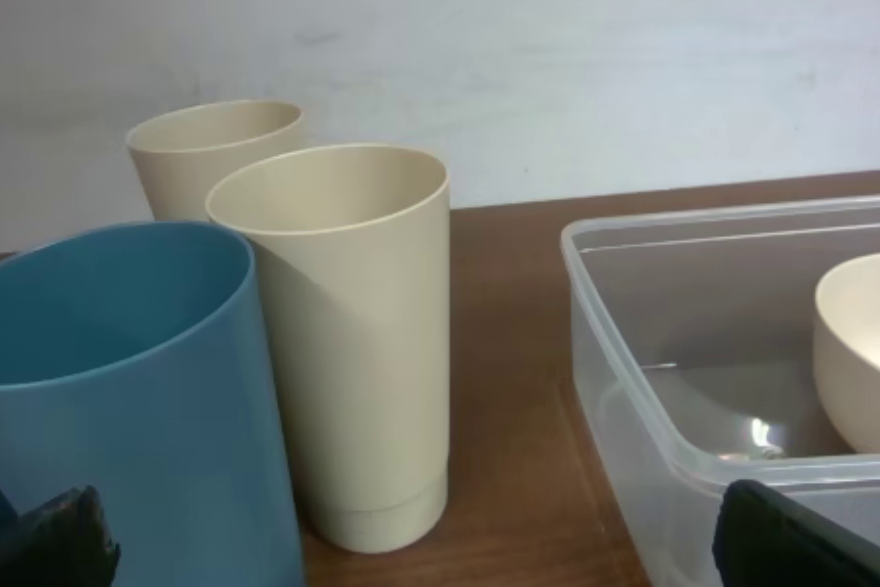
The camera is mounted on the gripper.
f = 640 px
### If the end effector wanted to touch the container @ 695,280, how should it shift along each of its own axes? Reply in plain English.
You'd move 6.2 inches to the right, 3.2 inches down and 10.2 inches forward.

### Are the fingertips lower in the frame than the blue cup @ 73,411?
Yes.

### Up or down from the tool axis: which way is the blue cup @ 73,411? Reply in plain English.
For pointing at the blue cup @ 73,411, the required vertical shift in the gripper frame is down.

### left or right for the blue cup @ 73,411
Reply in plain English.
Left!

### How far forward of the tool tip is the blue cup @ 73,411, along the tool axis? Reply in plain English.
About 2.3 inches.

